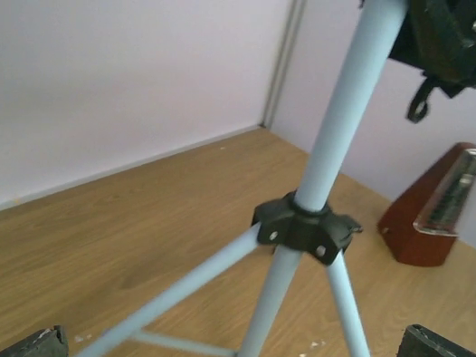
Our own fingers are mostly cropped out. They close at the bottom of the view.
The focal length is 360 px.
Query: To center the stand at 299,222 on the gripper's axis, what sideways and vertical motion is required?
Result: 4.4cm to the right / 2.3cm down.
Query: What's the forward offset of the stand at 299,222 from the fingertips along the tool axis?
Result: 12.6cm.
